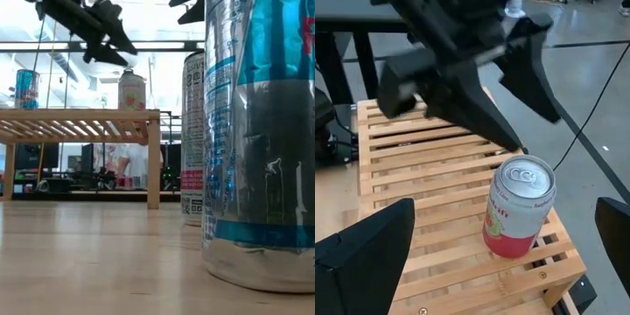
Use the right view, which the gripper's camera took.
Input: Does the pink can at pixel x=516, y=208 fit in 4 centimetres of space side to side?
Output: No.
